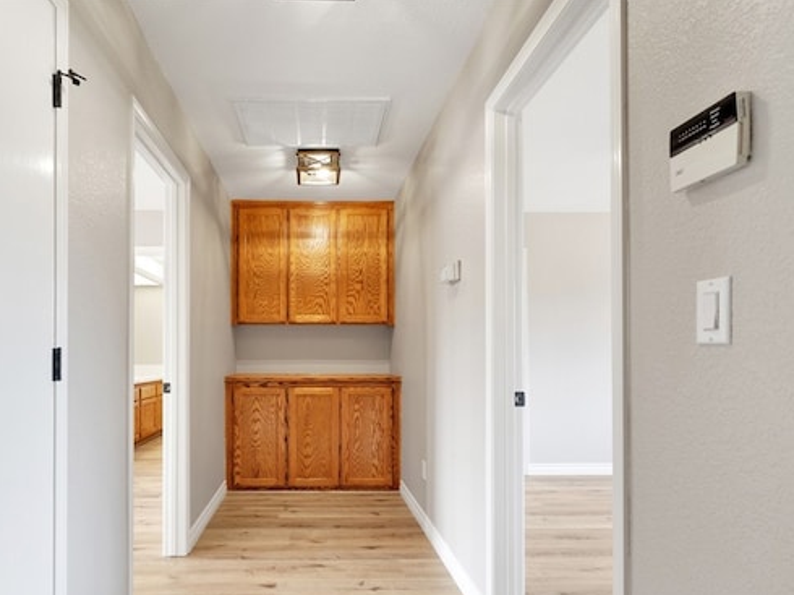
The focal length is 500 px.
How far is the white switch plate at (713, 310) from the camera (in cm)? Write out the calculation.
Opposite edges: (714, 278), (714, 344)
Actual size ≈ 12.0 cm
Size in pixels = 344 - 278 = 66 px
Distance = focal length · actual size / size in pixels = 500 · 12.0 / 66 = 90.9 cm
